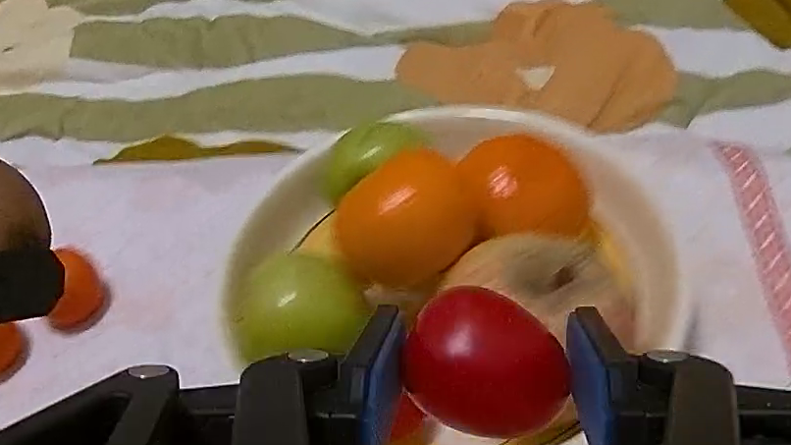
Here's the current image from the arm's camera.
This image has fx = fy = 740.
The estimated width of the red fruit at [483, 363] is 31 mm.
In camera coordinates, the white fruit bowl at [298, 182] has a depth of 345 mm.
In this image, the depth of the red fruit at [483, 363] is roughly 127 mm.
